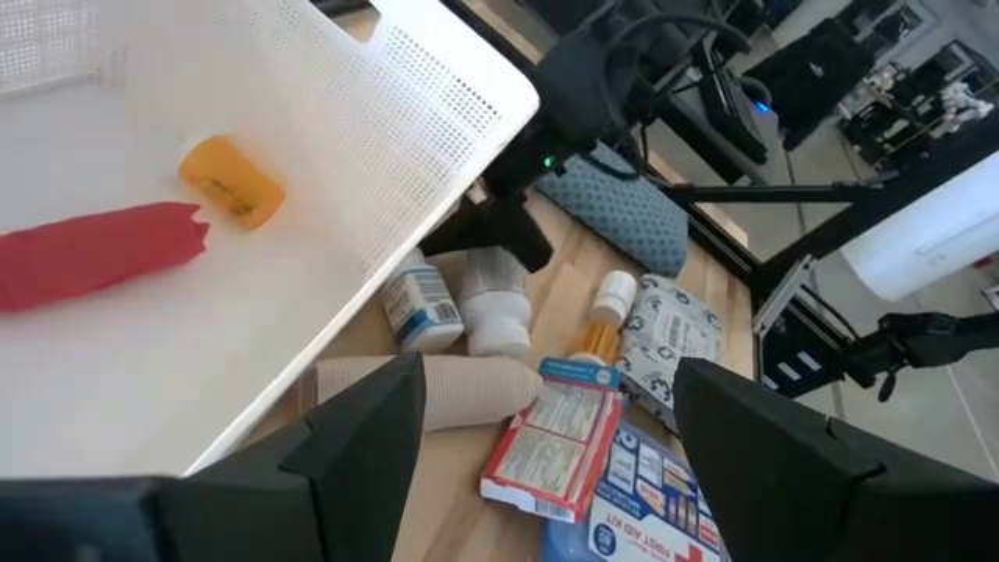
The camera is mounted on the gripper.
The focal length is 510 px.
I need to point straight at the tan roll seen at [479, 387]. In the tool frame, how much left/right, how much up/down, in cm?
To center the tan roll seen at [479, 387] on the tool axis, the gripper moves 2.9 centimetres to the left and 14.2 centimetres down.
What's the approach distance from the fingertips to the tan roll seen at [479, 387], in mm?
The tan roll seen at [479, 387] is 228 millimetres ahead.
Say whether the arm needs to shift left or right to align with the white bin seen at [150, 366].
Left, as far as I can tell.
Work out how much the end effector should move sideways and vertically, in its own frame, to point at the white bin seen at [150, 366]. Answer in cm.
To center the white bin seen at [150, 366] on the tool axis, the gripper moves 21.6 centimetres to the left and 8.7 centimetres down.
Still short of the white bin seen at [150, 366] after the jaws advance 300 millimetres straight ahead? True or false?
false
